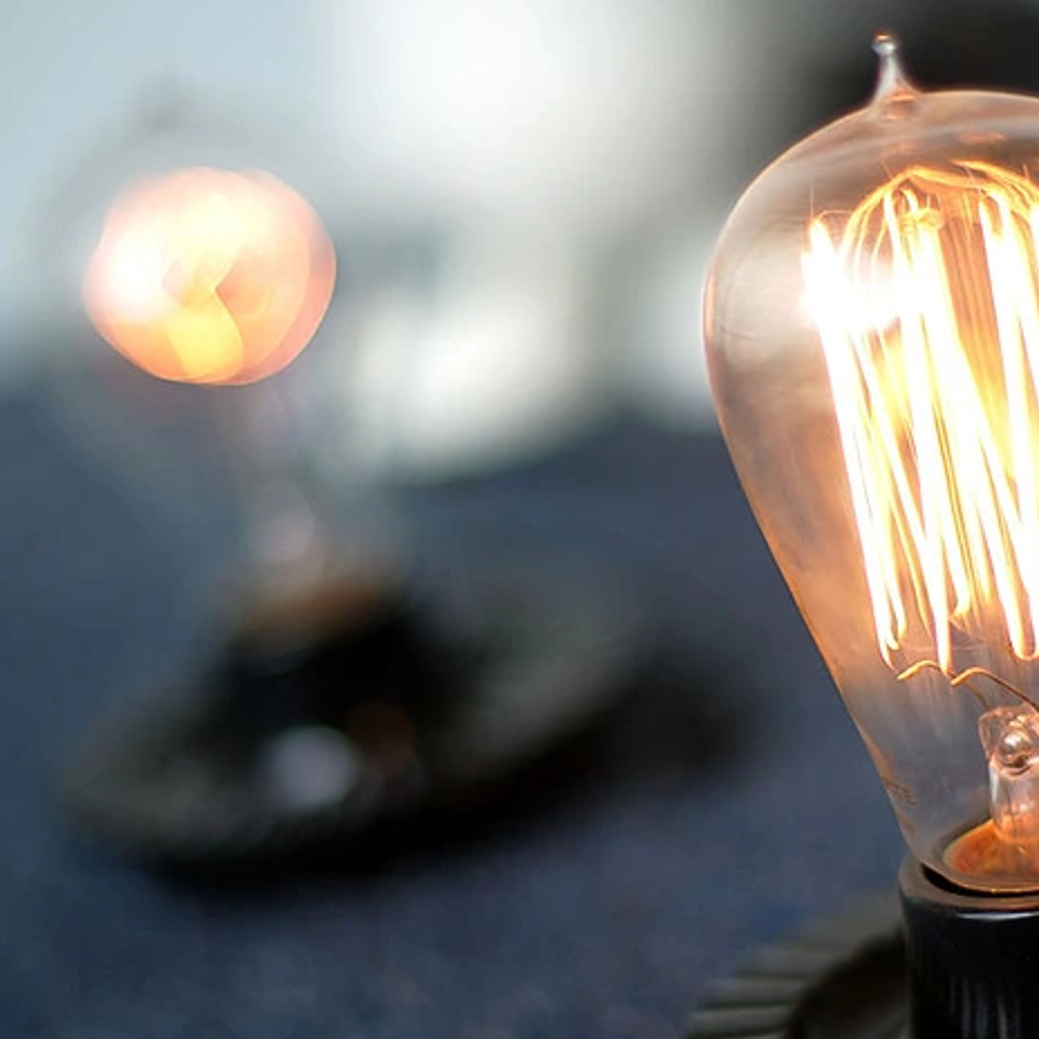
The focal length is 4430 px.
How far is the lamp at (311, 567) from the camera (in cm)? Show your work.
Opposite edges: (222, 122), (222, 870)
Actual size ≈ 14.4 cm
Apparent size = 870 - 122 = 748 px
Depth = focal length · actual size / apparent size = 4430 · 14.4 / 748 = 85.3 cm
